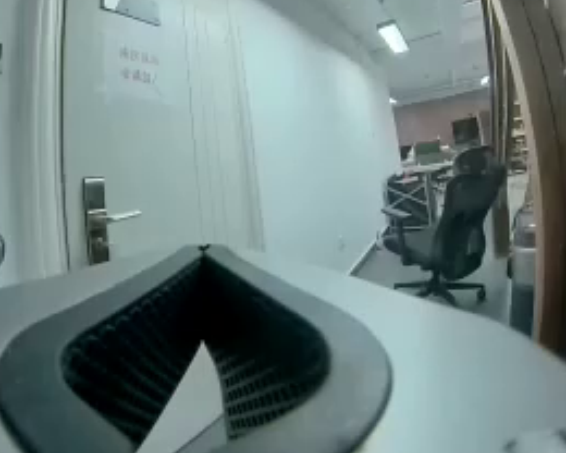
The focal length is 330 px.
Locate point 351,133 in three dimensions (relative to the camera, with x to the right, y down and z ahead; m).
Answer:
(0.617, -0.773, 2.843)

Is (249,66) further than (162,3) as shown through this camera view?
Yes

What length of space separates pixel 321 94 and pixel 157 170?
5.267ft

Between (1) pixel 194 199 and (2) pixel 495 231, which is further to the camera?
(2) pixel 495 231

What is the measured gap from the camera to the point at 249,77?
1508mm

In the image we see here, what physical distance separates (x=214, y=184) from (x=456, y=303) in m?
1.646

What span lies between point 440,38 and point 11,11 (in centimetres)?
402.7

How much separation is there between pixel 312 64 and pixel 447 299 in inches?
70.15

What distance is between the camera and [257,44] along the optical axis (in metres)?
1.575

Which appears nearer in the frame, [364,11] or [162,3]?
[162,3]

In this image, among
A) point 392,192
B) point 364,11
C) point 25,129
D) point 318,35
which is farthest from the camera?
point 392,192

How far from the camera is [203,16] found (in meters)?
1.191

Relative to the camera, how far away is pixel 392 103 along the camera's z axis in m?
4.183

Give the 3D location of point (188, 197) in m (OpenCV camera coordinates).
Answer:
(-0.349, -0.098, 1.211)

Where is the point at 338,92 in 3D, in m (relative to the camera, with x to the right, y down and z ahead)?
(0.498, -1.076, 2.618)

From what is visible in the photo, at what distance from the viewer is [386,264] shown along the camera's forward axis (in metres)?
3.002

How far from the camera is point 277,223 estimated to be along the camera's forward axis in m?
1.774

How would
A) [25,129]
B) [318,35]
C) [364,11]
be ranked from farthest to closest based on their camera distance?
[364,11] → [318,35] → [25,129]

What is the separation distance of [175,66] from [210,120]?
0.903ft

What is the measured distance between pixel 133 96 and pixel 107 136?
0.173 meters

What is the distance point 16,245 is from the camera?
0.700m

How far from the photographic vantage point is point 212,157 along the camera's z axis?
1.310m

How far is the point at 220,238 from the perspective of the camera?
1.384 metres
